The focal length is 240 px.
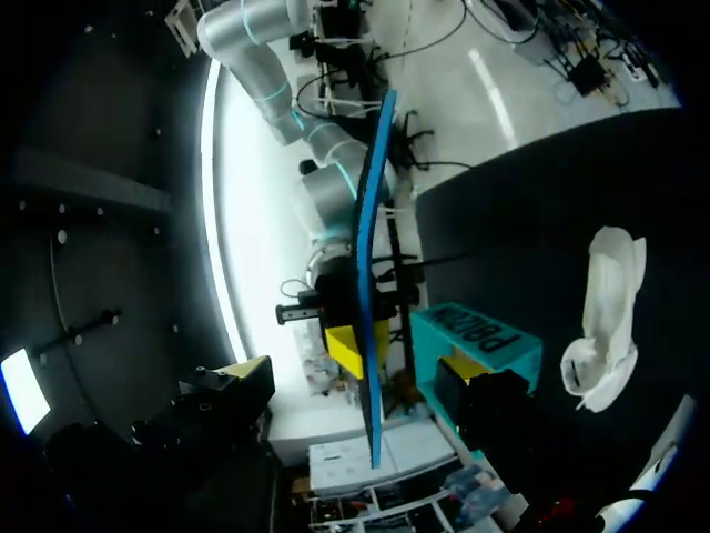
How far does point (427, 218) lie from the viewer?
0.810m

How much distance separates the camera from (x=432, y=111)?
165.7cm

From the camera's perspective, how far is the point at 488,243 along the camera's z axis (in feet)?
1.675

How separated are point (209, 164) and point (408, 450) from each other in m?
4.647

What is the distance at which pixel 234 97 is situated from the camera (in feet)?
8.273

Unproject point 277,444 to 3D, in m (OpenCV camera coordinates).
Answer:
(-1.239, 2.684, 2.796)

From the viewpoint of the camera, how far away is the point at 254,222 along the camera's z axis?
2.897 metres

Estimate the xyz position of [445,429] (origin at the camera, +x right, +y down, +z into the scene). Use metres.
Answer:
(1.195, 2.111, 2.499)

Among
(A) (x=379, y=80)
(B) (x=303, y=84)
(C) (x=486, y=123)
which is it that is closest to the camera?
(C) (x=486, y=123)

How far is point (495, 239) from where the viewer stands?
0.483 metres

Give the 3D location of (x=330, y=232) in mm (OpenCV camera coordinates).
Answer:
(-43, -65, 368)

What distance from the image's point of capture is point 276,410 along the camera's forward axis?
338.7 cm

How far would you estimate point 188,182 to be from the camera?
2365 mm

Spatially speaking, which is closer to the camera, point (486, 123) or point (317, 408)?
point (486, 123)

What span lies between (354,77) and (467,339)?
3.327 m

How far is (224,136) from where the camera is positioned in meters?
2.627

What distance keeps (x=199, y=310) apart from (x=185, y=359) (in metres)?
0.748

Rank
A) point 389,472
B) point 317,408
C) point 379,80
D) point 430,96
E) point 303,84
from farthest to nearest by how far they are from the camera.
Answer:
point 317,408, point 303,84, point 379,80, point 389,472, point 430,96

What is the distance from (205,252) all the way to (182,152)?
153.3 cm

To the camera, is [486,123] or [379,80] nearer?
[486,123]

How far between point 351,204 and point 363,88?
3.722 m

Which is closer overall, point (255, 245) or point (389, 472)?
point (389, 472)

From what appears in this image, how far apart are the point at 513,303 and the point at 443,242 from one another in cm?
33.9
